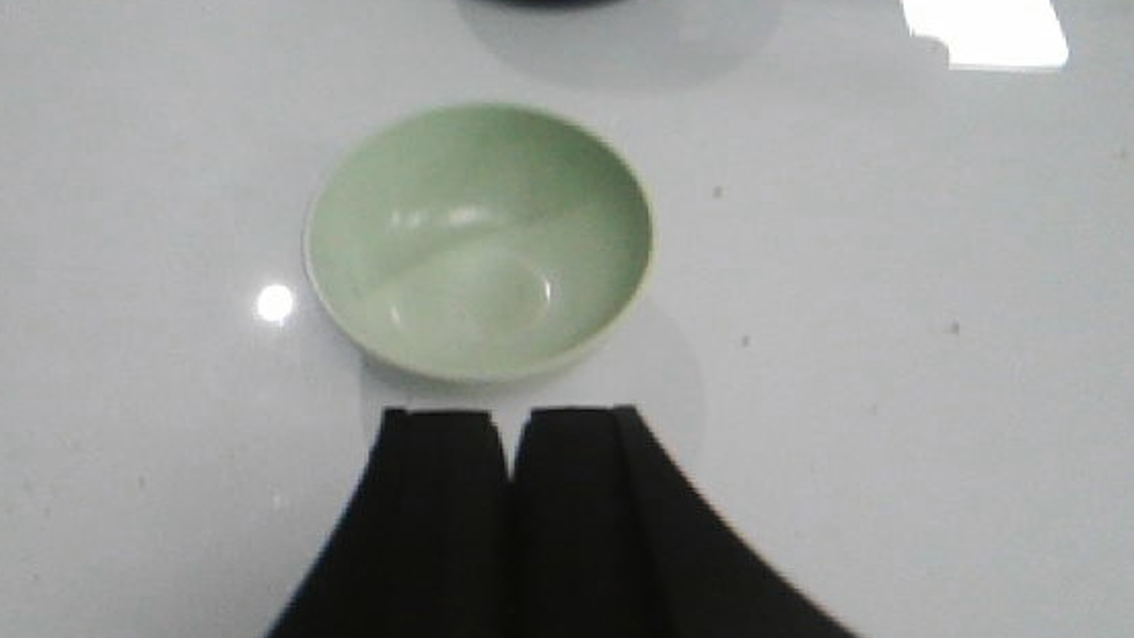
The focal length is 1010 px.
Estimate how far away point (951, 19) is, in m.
0.54
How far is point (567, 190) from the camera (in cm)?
43.4
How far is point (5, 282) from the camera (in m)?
0.44
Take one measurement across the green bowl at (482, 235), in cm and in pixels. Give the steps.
Physical size ≈ 13.3 cm
Edge pixels: (305, 242), (651, 242)
Size in pixels = 651 - 305 = 346 px
